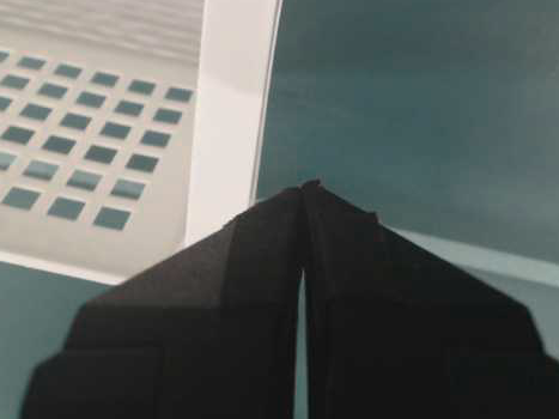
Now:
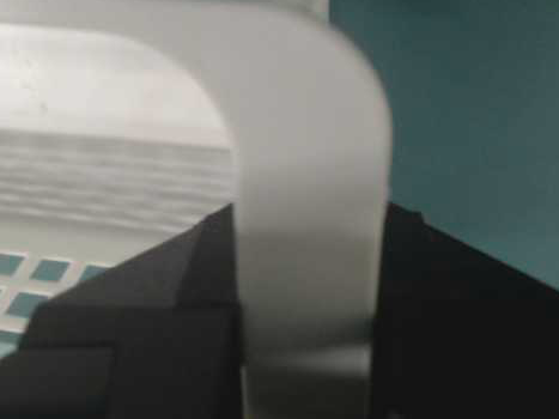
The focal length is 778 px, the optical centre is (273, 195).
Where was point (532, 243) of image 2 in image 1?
[389, 79]
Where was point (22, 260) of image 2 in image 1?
[8, 56]
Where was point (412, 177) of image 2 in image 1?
[311, 20]
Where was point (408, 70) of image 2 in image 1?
out of view
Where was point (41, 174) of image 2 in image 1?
out of view
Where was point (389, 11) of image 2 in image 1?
out of view
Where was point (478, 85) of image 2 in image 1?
out of view
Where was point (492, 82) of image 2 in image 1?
out of view
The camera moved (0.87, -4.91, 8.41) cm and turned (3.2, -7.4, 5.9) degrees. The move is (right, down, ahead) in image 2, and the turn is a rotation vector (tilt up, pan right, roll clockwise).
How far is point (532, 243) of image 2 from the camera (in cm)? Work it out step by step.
Same point in image 1: (389, 79)
Lens distortion: small
With the camera's turn undone = (389, 79) rotated by (-3.2, 7.4, -5.9) degrees = (482, 104)
Shift in y = 104 − 243 = -139 px
Pixels from centre = 104 − 195 = -91 px
Depth = (focal length × move down − pixels from centre × move ahead) / shift = (778 × (-4.91) − (-91) × 8.41) / (-139) = (-3819.98 − (-765.31)) / (-139) = -3054.67 / (-139) = 22.0 cm
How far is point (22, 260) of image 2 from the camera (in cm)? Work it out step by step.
Same point in image 1: (8, 56)
Lens distortion: small
With the camera's turn undone = (8, 56) rotated by (-3.2, 7.4, -5.9) degrees = (107, 126)
Shift in y = 126 − 260 = -134 px
Pixels from centre = 126 − 195 = -69 px
Depth = (focal length × move down − pixels from centre × move ahead) / shift = (778 × (-4.91) − (-69) × 8.41) / (-134) = (-3819.98 − (-580.29)) / (-134) = -3239.69 / (-134) = 24.2 cm
